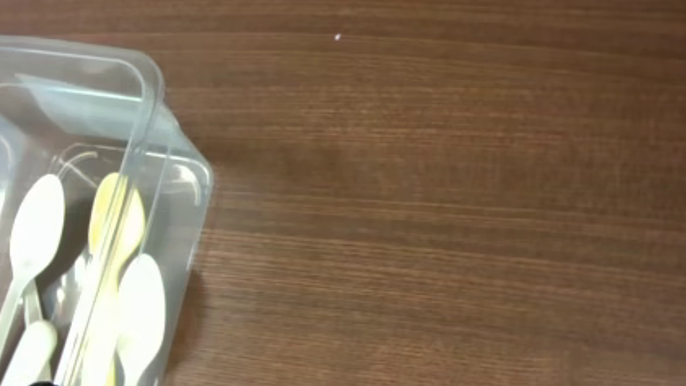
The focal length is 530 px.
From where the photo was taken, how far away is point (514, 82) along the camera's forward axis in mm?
311

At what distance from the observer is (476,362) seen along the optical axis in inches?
10.30

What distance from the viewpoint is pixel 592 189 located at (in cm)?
28.4

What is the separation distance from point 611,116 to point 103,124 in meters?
0.284

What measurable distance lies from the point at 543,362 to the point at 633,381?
0.041 metres

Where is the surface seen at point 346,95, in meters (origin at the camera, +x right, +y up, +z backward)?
(0.002, 0.058, -0.321)

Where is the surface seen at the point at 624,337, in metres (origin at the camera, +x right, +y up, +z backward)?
(0.137, -0.070, -0.257)

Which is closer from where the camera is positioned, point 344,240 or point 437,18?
point 344,240

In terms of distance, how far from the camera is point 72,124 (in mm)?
307

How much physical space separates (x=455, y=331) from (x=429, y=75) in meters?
0.149

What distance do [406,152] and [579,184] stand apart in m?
0.093

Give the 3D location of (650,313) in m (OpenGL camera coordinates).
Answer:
(0.150, -0.059, -0.260)

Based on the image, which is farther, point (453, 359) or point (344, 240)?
point (344, 240)

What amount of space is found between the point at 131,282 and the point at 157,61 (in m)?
0.153

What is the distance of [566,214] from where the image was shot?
0.922ft

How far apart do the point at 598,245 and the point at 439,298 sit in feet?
0.282

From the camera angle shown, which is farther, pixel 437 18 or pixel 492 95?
pixel 437 18

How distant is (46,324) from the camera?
10.73 inches

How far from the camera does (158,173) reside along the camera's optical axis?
0.997 feet

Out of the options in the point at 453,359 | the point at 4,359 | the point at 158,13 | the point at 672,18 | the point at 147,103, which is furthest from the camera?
the point at 158,13

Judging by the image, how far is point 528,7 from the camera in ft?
1.070

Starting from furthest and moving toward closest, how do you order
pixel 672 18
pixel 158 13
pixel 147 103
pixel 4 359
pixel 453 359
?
pixel 158 13 → pixel 672 18 → pixel 4 359 → pixel 453 359 → pixel 147 103

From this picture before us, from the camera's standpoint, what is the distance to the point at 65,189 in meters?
0.312
